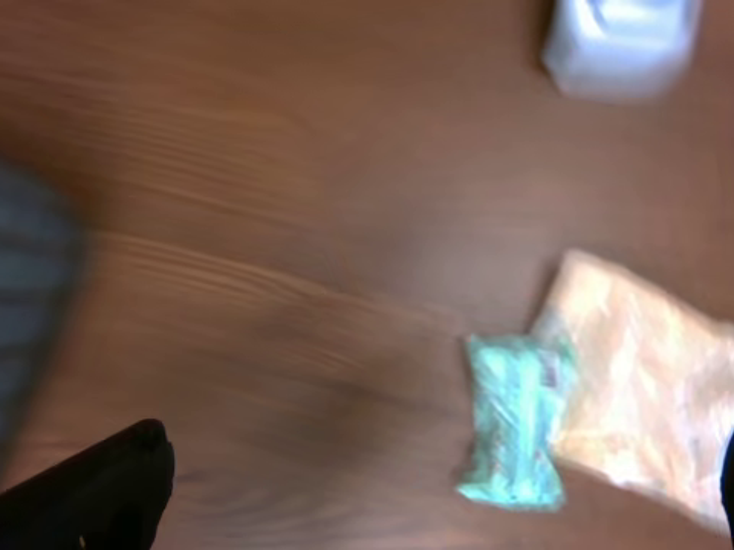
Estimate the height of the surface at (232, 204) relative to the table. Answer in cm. Its height is 0.0 centimeters.
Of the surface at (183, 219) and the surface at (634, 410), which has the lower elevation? It's the surface at (183, 219).
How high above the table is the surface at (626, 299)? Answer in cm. Its height is 3.6 centimeters.
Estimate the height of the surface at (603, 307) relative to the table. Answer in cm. Its height is 3.4 centimeters.
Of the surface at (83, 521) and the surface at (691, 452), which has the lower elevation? The surface at (691, 452) is lower.
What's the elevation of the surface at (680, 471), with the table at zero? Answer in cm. Its height is 2.8 centimeters.
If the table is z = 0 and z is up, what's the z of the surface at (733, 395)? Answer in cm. It's 4.2 centimeters up.
